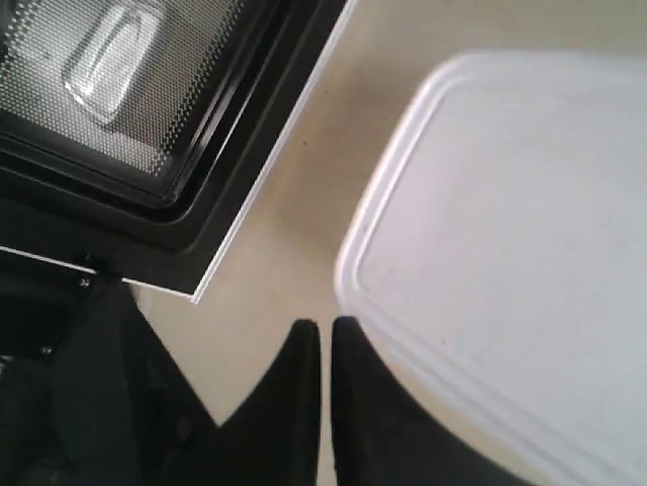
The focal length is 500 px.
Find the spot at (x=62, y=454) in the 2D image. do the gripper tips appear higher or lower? higher
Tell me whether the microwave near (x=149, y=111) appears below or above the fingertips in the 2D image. above
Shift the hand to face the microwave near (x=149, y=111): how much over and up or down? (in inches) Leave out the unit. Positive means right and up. [-4.3, +1.1]
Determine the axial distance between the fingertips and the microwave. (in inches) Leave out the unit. 9.0
